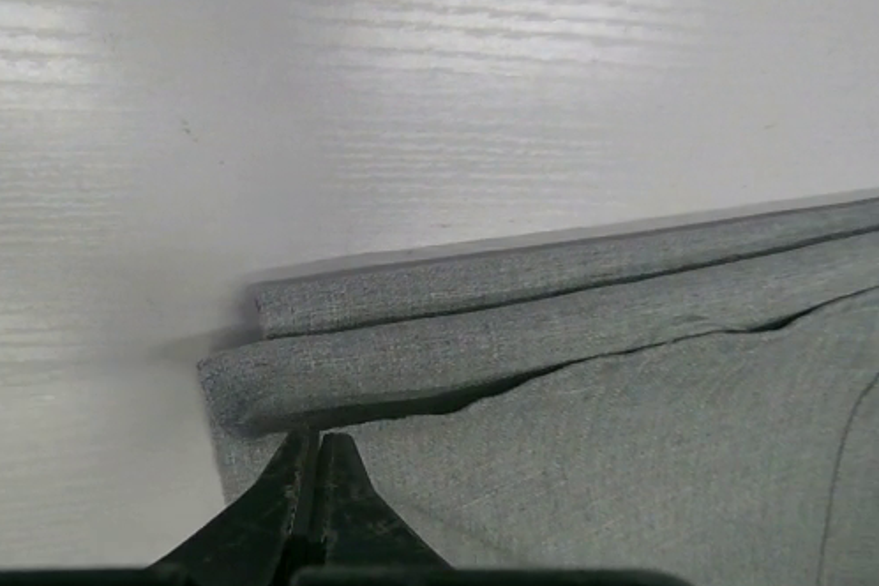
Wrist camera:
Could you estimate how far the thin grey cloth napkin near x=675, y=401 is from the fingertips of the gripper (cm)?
12.5
